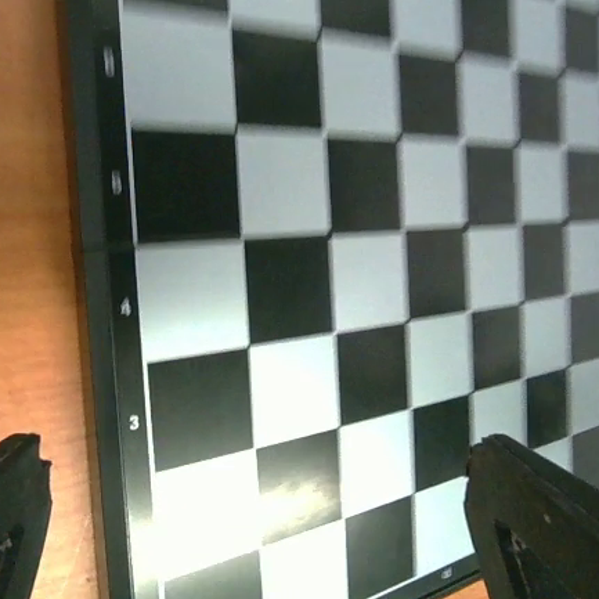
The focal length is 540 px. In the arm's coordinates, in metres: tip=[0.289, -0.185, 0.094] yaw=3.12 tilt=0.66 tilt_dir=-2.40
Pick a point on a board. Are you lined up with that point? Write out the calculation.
Board: pixel (367, 216)
Going straight down, the gripper lands at: (149, 401)
Offset right in the picture ≈ 0.076 m
Offset up in the picture ≈ 0.055 m
Picture right, in the arm's axes = (cos(yaw), sin(yaw)) = (cos(3.12), sin(3.12)) = (-1.000, 0.022)
Picture up, in the arm's axes = (-sin(yaw), cos(yaw)) = (-0.022, -1.000)
Move = offset right × picture right + offset up × picture up = 0.076 × (-1.000, 0.022) + 0.055 × (-0.022, -1.000) = (-0.077, -0.053) m
New position = tip + move = (0.289, -0.185) + (-0.077, -0.053) = (0.212, -0.238) m
Distance to move = √((-0.077)² + (-0.053)²) = 0.093 m
Lined up (within 0.02 m)? 0.093 ≥ 0.02, so no
